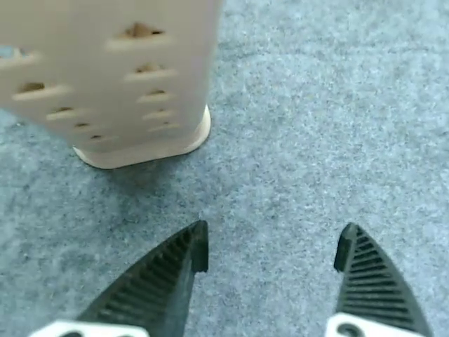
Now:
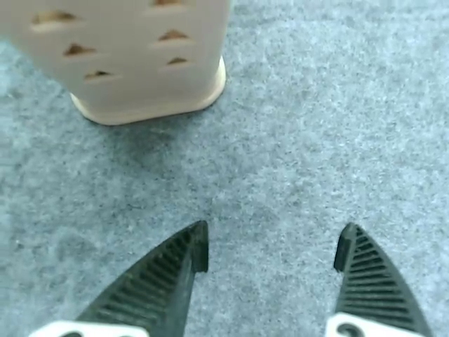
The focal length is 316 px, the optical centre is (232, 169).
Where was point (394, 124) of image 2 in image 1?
[361, 145]
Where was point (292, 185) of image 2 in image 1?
[269, 201]
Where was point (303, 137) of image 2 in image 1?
[279, 158]
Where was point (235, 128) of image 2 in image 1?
[219, 150]
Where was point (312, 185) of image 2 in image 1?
[288, 201]
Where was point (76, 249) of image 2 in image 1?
[78, 260]
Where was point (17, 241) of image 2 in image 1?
[25, 254]
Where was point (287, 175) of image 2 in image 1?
[266, 192]
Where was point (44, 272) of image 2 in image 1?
[48, 281]
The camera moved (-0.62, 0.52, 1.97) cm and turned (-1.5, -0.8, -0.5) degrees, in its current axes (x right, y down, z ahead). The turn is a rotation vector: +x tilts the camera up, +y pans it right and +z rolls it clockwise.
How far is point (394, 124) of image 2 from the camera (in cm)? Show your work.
Match in image 1: (361, 145)
Lens distortion: small
Corrected for the turn = (361, 145) rotated by (1.5, 0.8, 0.5) degrees = (367, 138)
Shift in x = 367 - 394 = -27 px
Pixels from centre = 367 - 232 = 135 px
Depth = (focal length · move right - pixels from centre · move ahead) / shift = (316 · (-0.62) - 135 · 1.97) / (-27) = (-195.92 - 265.95) / (-27) = -461.87 / (-27) = 17.1 cm
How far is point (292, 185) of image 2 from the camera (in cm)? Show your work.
Match in image 1: (269, 201)
Lens distortion: small
Corrected for the turn = (269, 201) rotated by (1.5, 0.8, 0.5) degrees = (273, 193)
Shift in x = 273 - 292 = -19 px
Pixels from centre = 273 - 232 = 41 px
Depth = (focal length · move right - pixels from centre · move ahead) / shift = (316 · (-0.62) - 41 · 1.97) / (-19) = (-195.92 - 80.77) / (-19) = -276.69 / (-19) = 14.6 cm
